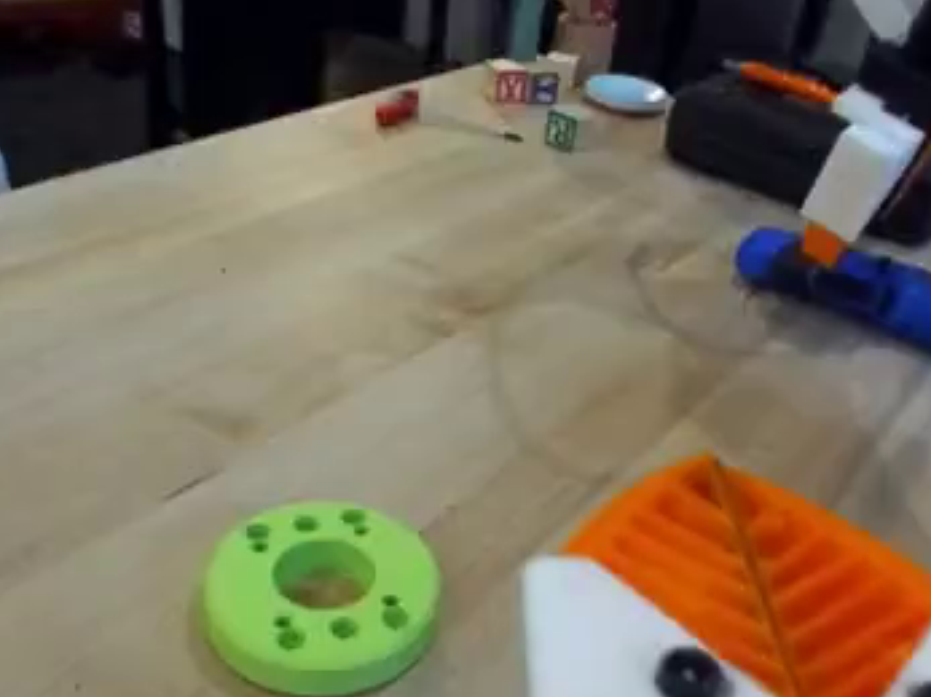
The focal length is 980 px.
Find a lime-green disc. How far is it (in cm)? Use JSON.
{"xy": [317, 596], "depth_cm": 38.1}
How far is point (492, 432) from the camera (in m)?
0.49
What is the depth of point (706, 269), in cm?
67.6
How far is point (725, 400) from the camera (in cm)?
54.2
